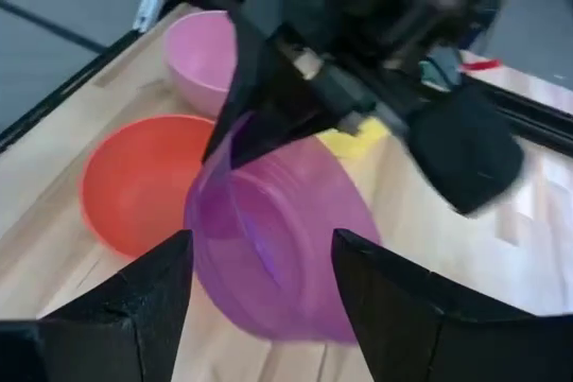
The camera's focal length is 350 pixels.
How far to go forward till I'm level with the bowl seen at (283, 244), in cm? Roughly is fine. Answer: 8 centimetres.
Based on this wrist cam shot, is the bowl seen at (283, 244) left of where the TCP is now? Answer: No.
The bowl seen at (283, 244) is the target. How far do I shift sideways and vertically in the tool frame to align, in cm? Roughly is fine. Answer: 2 centimetres to the right; 4 centimetres down.
